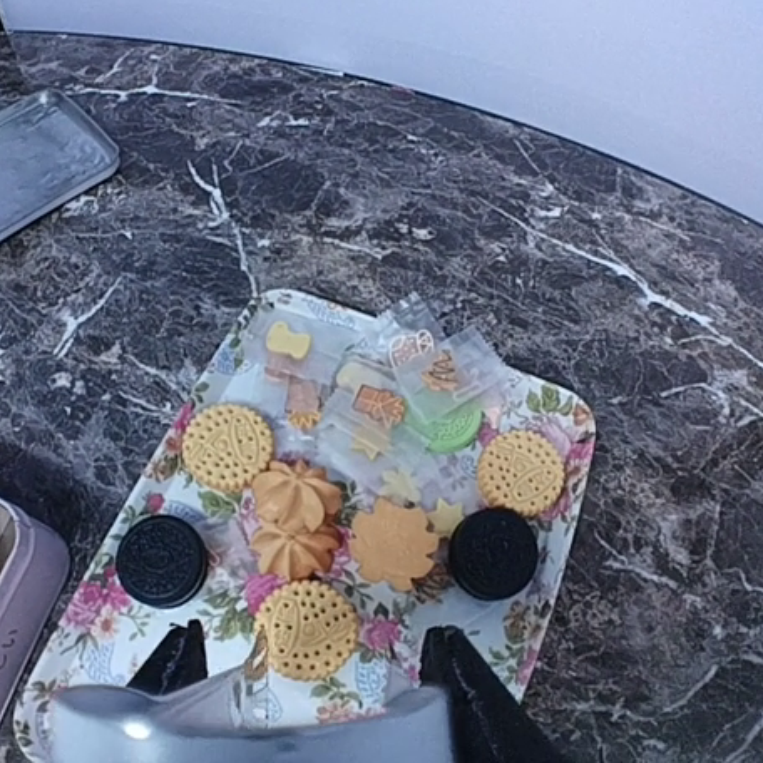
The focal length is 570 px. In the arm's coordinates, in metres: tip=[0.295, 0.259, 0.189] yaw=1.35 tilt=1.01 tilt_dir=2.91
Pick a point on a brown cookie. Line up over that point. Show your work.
Brown cookie: pixel (307, 621)
Where the gripper would land: (314, 674)
Error right in the picture ≈ -0.004 m
Error up in the picture ≈ 0.025 m
Picture right, in the arm's axes = (cos(yaw), sin(yaw)) = (cos(1.35), sin(1.35)) = (0.219, 0.976)
Picture up, in the arm's axes = (-sin(yaw), cos(yaw)) = (-0.976, 0.219)
Move = error right × picture right + error up × picture up = -0.004 × (0.219, 0.976) + 0.025 × (-0.976, 0.219) = (-0.025, 0.002) m
Goal = tip + move = (0.295, 0.259) + (-0.025, 0.002) = (0.270, 0.261) m
Length of the move = √((-0.025)² + 0.002²) = 0.025 m
Lined up before the move (within 0.02 m)? 0.025 ≥ 0.02, so no
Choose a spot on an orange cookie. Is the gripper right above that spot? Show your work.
Orange cookie: pixel (392, 544)
Where the gripper would land: (314, 674)
Error right in the picture ≈ 0.037 m
Error up in the picture ≈ 0.060 m
Picture right, in the arm's axes = (cos(yaw), sin(yaw)) = (cos(1.35), sin(1.35)) = (0.219, 0.976)
Picture up, in the arm's axes = (-sin(yaw), cos(yaw)) = (-0.976, 0.219)
Move = error right × picture right + error up × picture up = 0.037 × (0.219, 0.976) + 0.060 × (-0.976, 0.219) = (-0.050, 0.049) m
Goal = tip + move = (0.295, 0.259) + (-0.050, 0.049) = (0.245, 0.308) m
Length of the move = √((-0.050)² + 0.049²) = 0.070 m
Lined up (within 0.02 m)? 0.070 ≥ 0.02, so no
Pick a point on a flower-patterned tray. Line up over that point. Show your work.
Flower-patterned tray: pixel (99, 616)
Where the gripper would land: (314, 674)
Error right in the picture ≈ -0.108 m
Error up in the picture ≈ 0.024 m
Picture right, in the arm's axes = (cos(yaw), sin(yaw)) = (cos(1.35), sin(1.35)) = (0.219, 0.976)
Picture up, in the arm's axes = (-sin(yaw), cos(yaw)) = (-0.976, 0.219)
Move = error right × picture right + error up × picture up = -0.108 × (0.219, 0.976) + 0.024 × (-0.976, 0.219) = (-0.047, -0.100) m
Goal = tip + move = (0.295, 0.259) + (-0.047, -0.100) = (0.248, 0.159) m
Length of the move = √((-0.047)² + (-0.100)²) = 0.110 m
Lined up before the move (within 0.02 m)? 0.110 ≥ 0.02, so no
